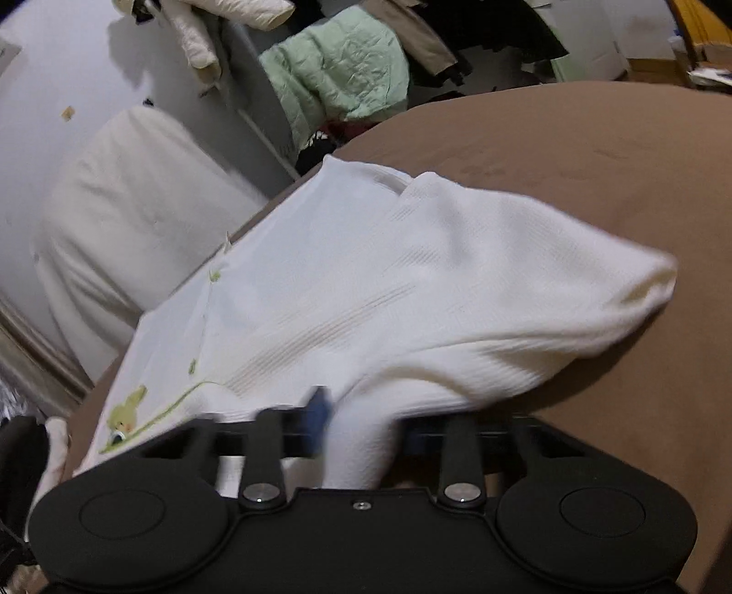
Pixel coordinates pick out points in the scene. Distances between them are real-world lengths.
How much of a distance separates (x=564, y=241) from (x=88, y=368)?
1228 mm

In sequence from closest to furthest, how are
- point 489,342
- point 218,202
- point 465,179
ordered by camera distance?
point 489,342 < point 465,179 < point 218,202

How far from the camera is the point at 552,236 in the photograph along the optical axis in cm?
11.4

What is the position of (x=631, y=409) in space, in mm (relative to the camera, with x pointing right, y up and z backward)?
(95, -33, -85)

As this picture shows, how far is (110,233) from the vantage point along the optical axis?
0.736m

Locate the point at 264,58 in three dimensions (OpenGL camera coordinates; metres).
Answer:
(-0.287, 0.779, -0.773)

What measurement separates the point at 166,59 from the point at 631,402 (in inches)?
60.36

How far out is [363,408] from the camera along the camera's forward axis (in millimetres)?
101

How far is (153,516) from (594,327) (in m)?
0.122

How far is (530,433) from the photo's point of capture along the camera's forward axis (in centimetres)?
7.4

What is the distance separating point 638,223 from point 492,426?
0.123m

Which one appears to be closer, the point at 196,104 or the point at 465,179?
the point at 465,179

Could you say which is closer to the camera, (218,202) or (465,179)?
(465,179)

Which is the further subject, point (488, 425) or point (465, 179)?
point (465, 179)

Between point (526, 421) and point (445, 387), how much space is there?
2.6cm

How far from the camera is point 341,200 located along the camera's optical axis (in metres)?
0.332

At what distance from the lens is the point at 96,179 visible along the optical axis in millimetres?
707

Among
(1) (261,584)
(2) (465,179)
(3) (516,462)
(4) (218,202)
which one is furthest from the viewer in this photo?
(4) (218,202)

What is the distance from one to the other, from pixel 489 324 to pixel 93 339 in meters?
1.156

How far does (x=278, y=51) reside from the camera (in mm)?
795

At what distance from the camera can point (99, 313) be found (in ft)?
2.593

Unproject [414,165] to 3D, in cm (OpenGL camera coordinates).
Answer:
(5.3, 14.4, -30.0)

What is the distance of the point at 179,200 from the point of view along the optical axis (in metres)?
0.797
